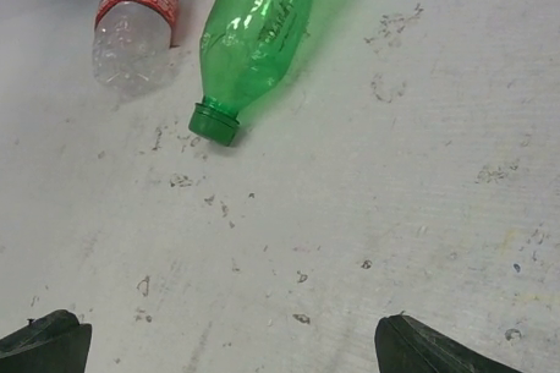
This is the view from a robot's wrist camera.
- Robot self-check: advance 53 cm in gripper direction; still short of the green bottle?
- nope
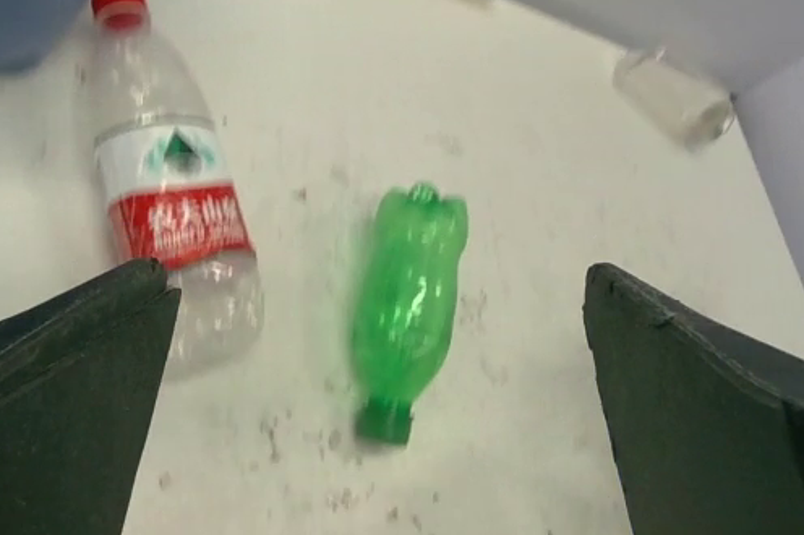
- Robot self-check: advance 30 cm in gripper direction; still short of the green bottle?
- nope
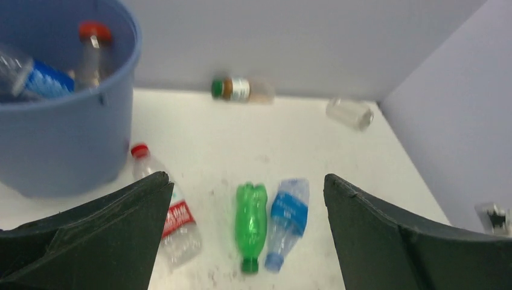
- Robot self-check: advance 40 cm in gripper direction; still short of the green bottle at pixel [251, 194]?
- nope
